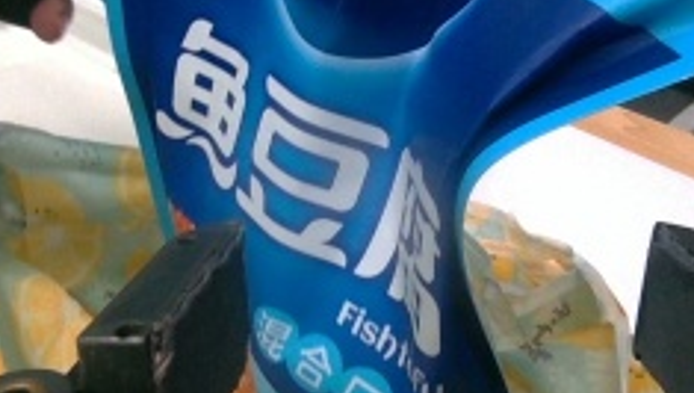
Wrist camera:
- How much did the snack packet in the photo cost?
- Can't tell from the photo
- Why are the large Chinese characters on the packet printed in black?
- They aren't black; the large characters are white or silvery.
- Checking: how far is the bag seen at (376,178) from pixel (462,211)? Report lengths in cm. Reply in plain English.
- 3.8 cm
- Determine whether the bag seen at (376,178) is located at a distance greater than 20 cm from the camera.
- nope
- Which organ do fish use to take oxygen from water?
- Their gills
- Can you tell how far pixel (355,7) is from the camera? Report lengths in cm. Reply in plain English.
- I'd estimate 14.0 cm.
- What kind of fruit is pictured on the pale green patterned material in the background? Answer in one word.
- Lemons
